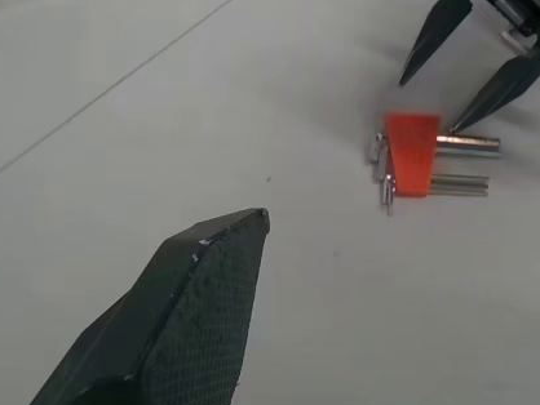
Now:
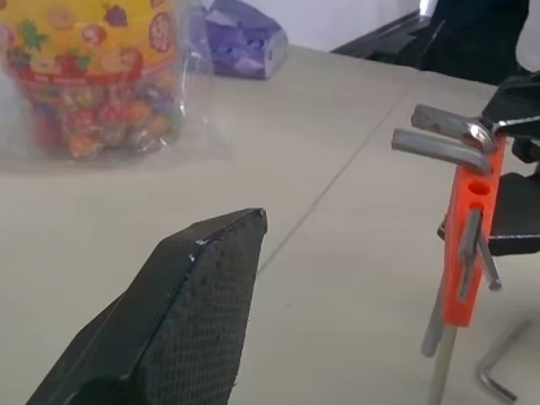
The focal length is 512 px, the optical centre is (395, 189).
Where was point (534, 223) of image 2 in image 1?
moved
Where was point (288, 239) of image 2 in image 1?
out of view
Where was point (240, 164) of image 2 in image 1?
out of view
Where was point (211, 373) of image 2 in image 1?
on the gripper
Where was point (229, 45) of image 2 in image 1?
out of view
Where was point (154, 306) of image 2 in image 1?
on the gripper
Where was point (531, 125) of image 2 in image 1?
moved
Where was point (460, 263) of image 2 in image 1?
moved
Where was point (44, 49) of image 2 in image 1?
out of view
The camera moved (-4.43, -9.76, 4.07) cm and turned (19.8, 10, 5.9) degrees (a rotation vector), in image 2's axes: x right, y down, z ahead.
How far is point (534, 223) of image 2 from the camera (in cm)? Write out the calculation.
Same point in image 1: it moved, so can't triangulate
Depth ≈ 14.9 cm
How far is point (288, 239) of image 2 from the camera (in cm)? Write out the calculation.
Same point in image 1: out of view, so can't triangulate
Depth ≈ 37.8 cm
